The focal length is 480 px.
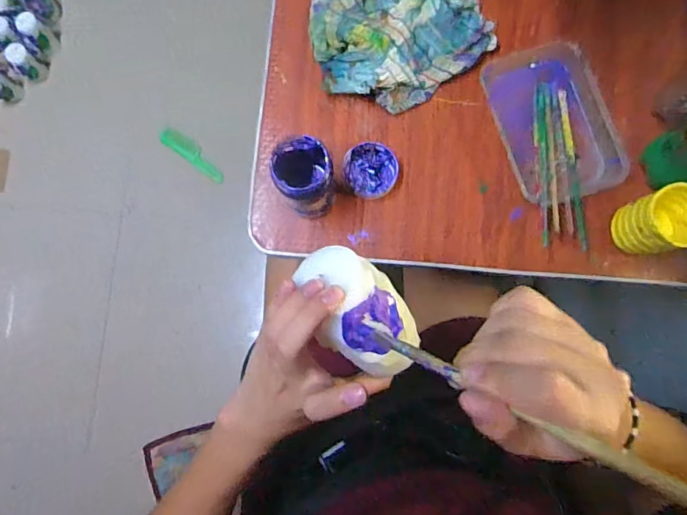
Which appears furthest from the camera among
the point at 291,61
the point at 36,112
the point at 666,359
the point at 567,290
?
the point at 36,112

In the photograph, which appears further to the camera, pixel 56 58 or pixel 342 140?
pixel 56 58

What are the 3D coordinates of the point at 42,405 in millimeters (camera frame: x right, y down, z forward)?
(-871, 427, 1379)

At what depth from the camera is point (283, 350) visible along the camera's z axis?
0.913ft

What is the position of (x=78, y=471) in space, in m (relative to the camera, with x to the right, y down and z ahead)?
(-0.744, 0.602, 1.338)

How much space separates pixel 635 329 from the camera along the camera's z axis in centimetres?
64.3

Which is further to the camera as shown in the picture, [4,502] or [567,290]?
[4,502]

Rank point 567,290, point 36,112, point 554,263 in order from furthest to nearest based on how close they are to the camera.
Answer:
point 36,112 > point 567,290 > point 554,263

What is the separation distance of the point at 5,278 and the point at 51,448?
497 mm

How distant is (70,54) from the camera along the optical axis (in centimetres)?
127.1

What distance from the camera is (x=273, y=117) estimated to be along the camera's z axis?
1.750 ft

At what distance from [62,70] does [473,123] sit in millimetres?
1211

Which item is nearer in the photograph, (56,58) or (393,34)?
(393,34)

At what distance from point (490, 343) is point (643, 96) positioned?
431 millimetres

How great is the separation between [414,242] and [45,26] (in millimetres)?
1232

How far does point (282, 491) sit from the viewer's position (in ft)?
1.604

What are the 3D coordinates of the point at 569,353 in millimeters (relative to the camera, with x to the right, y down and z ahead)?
(103, 44, 217)

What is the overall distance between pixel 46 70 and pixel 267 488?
1.247 m

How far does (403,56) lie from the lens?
50.1 centimetres

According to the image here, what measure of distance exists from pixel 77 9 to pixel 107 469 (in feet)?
3.935

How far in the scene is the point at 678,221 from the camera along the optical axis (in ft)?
1.514

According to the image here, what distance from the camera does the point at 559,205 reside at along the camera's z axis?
18.50 inches

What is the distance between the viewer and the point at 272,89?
0.538 metres
